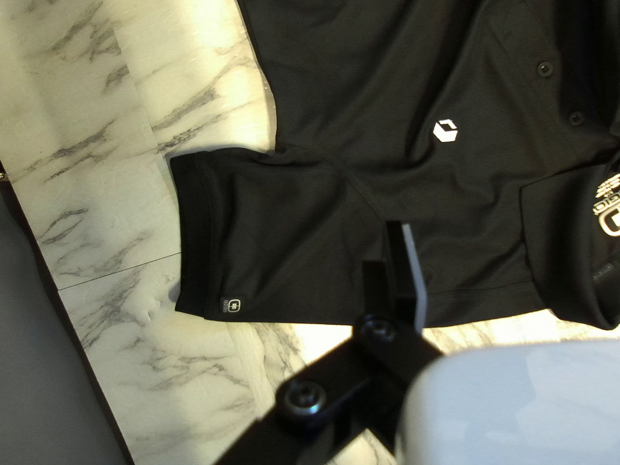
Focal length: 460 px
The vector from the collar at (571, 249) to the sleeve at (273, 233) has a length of 26.7 centimeters.
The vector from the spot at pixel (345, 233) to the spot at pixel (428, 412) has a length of 36.7 centimeters.
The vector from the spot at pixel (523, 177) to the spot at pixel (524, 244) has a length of 6.0 centimeters.
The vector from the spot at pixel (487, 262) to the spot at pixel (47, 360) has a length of 43.5 centimeters.
